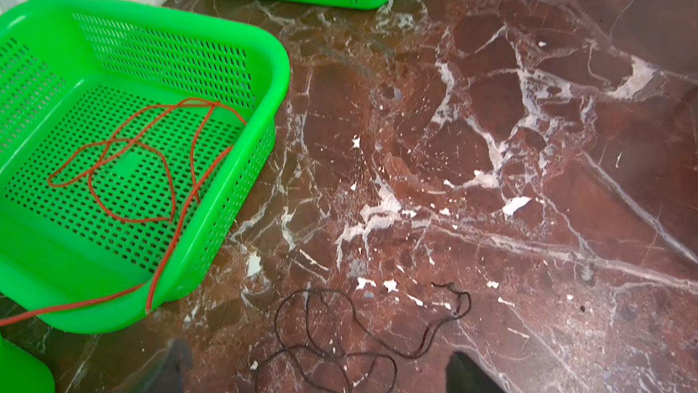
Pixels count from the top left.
Is the fingertip distance to the thin dark coil @ x=337, y=357 shorter than 77mm? Format: JSON
Answer:
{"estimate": false}
